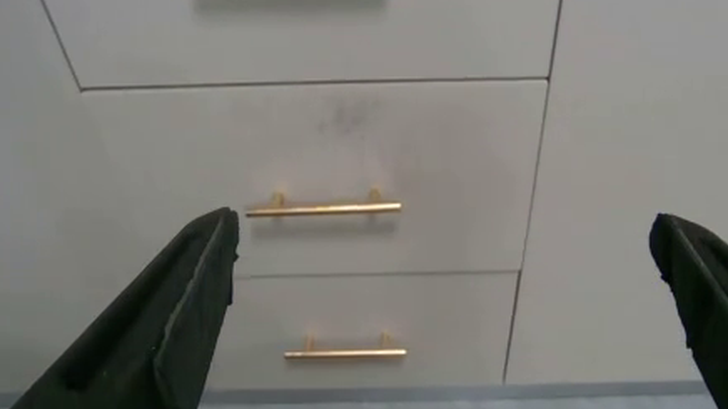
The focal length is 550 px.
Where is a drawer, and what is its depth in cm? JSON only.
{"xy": [438, 10], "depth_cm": 41.9}
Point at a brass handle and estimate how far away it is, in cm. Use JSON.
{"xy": [374, 206], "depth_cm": 53.2}
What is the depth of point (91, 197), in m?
0.546
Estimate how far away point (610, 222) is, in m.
0.564
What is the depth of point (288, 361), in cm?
73.6
